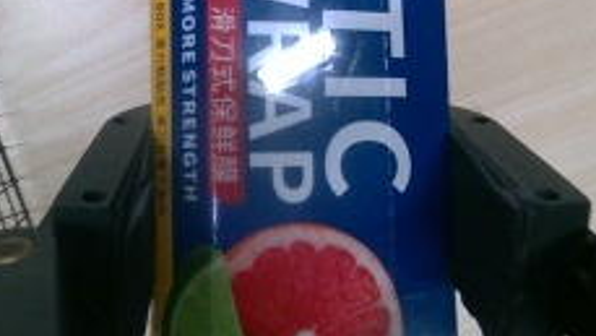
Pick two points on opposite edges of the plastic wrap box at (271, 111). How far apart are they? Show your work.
Actual size ≈ 4.4 cm
Edge pixels: (156, 112), (447, 110)
Size in the image = √((447 - 156)² + (112 - 110)²) = 291 px
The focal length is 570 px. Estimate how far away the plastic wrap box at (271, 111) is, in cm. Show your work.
Depth = focal length × actual size / size in the image = 570 × 4.4 / 291 = 8.6 cm
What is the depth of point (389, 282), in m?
0.080
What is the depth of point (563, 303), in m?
0.069
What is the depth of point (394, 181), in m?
0.082
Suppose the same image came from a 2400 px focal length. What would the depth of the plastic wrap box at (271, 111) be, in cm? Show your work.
Depth = focal length × actual size / size in the image = 2400 × 4.4 / 291 = 36.3 cm
